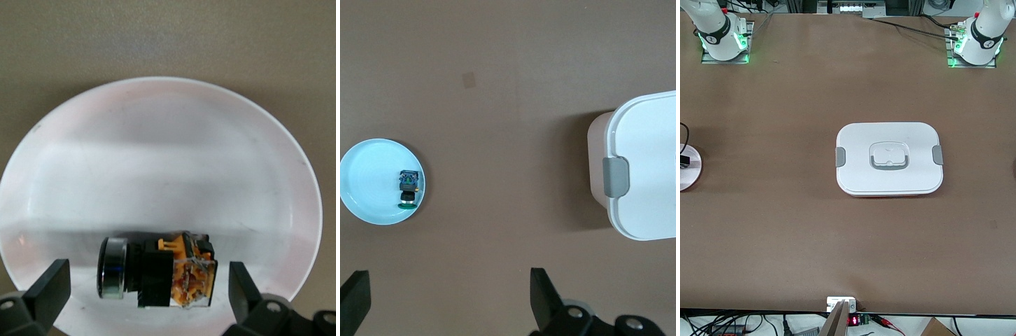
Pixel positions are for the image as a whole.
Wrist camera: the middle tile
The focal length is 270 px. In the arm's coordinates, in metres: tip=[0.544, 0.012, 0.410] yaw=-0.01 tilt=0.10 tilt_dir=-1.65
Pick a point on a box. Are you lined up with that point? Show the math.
Box: at (648, 175)
Where the gripper would land: (465, 162)
Error right in the picture ≈ 0.290 m
Error up in the picture ≈ 0.001 m
Picture right, in the arm's axes = (cos(yaw), sin(yaw)) = (cos(-0.01), sin(-0.01)) = (1.000, -0.010)
Picture up, in the arm's axes = (-sin(yaw), cos(yaw)) = (0.010, 1.000)
Move = error right × picture right + error up × picture up = 0.290 × (1.000, -0.010) + 0.001 × (0.010, 1.000) = (0.290, -0.002) m
Goal = tip + move = (0.544, 0.012) + (0.290, -0.002) = (0.834, 0.010) m
Distance to move = √(0.290² + (-0.002)²) = 0.290 m
Lined up (within 0.02 m)? 0.290 ≥ 0.02, so no
